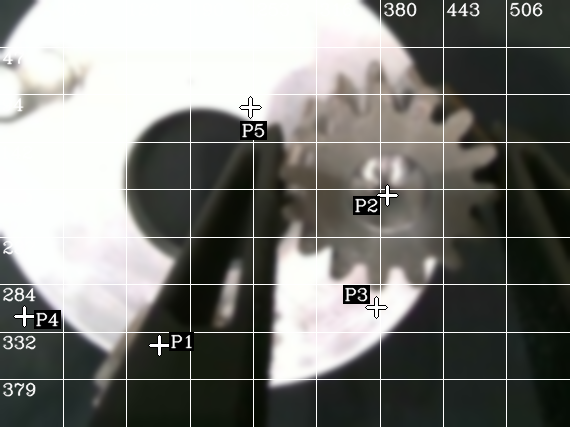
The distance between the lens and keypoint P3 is 18 centimeters.
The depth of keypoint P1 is 8 centimeters.
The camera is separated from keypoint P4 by 21 centimeters.
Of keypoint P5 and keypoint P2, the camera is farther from keypoint P5.
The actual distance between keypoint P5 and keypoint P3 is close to 7 centimeters.
